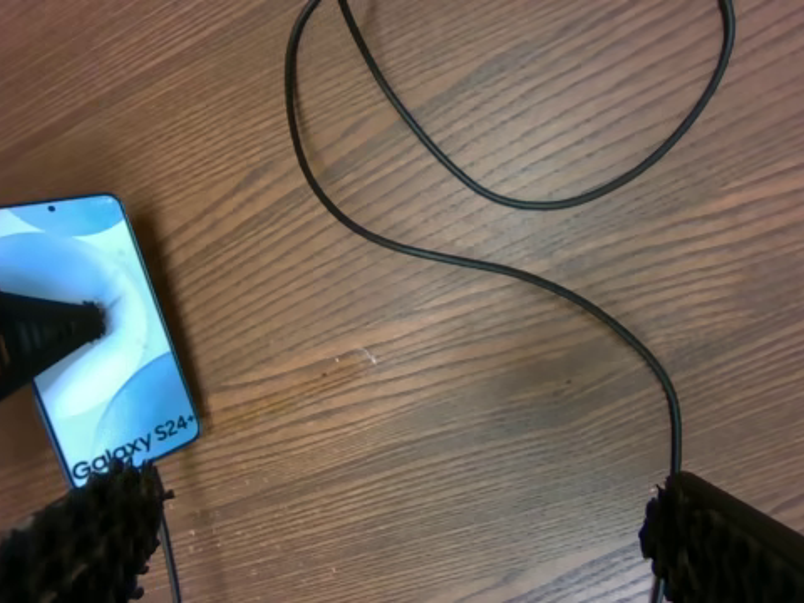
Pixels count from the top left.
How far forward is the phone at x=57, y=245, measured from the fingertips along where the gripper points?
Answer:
approximately 20 centimeters
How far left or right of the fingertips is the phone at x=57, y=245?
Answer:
left: 19 centimeters
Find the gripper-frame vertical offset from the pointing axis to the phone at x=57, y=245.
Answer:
down: 2 centimeters
